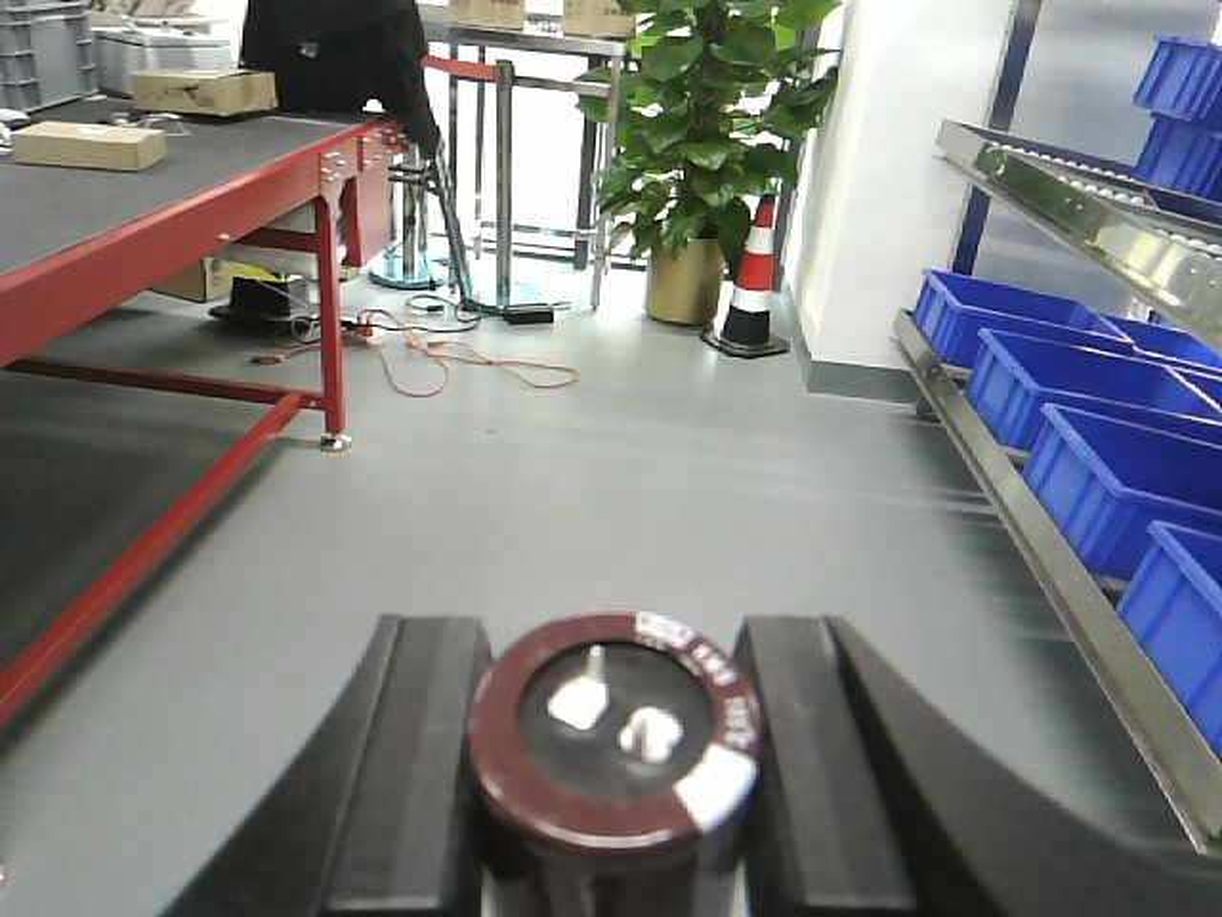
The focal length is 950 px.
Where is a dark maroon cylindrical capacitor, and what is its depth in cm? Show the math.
Pixel: (613, 726)
Endpoints: (472, 763), (757, 763)
Apparent size = 757 - 472 = 285 px
Physical size ≈ 2.6 cm
Depth = focal length * physical size / apparent size = 950 * 2.6 / 285 = 8.7 cm
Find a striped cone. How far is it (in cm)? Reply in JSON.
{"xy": [745, 335], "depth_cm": 306.9}
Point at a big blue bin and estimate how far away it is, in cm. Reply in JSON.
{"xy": [1110, 476], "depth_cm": 152.2}
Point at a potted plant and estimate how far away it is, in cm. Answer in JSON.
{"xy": [718, 81], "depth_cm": 282.7}
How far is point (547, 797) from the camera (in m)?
0.084
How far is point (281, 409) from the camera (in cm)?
229.7
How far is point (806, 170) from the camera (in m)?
3.157
